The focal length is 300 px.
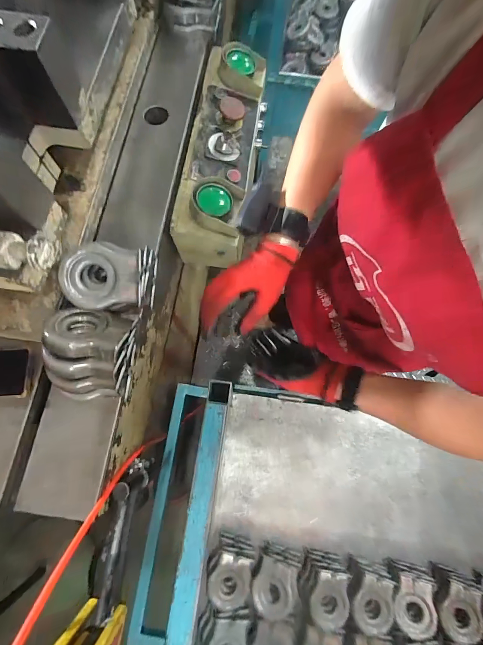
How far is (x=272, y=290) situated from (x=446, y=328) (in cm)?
19.4

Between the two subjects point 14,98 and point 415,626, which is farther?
point 415,626

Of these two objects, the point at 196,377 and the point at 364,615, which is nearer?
the point at 364,615

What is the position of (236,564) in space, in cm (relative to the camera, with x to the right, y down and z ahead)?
(-1.2, 57.1, 71.3)

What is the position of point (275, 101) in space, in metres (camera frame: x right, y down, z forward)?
(0.112, -0.735, 1.006)

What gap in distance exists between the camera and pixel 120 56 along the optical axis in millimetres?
563

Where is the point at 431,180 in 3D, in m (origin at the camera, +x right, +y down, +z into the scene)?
(0.132, -0.099, 0.210)

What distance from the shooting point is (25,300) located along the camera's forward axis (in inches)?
18.81

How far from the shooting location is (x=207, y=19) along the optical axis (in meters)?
0.675

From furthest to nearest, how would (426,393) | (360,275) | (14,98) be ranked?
(14,98) > (426,393) > (360,275)

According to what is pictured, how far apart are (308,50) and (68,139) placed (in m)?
1.139

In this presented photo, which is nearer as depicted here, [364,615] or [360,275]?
[360,275]

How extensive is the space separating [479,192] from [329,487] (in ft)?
2.749

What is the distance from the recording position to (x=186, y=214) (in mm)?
592

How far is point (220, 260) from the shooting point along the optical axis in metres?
0.656

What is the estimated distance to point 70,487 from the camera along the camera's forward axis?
0.439 m

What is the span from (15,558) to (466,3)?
84.89 inches

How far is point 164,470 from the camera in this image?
2.766 ft

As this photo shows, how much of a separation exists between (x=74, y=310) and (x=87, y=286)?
4.3 cm

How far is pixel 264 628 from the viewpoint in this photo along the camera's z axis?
70.7cm

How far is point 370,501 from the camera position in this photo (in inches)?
31.61

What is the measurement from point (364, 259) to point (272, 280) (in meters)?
0.123

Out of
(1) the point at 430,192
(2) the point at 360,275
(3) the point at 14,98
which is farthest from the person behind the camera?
(3) the point at 14,98
